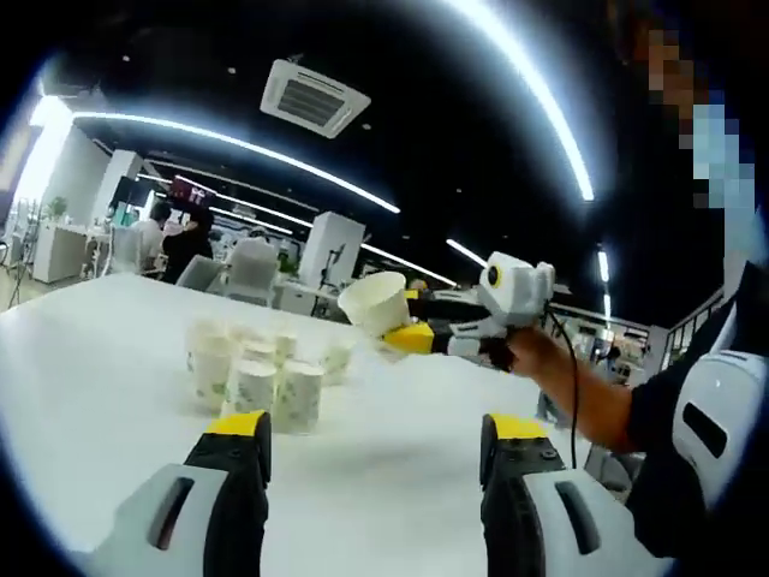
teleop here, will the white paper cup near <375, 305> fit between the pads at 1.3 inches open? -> nope
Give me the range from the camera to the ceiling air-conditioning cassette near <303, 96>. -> Roughly 67.8 inches.
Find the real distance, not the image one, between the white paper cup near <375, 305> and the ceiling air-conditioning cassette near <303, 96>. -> I get 99.1 inches.
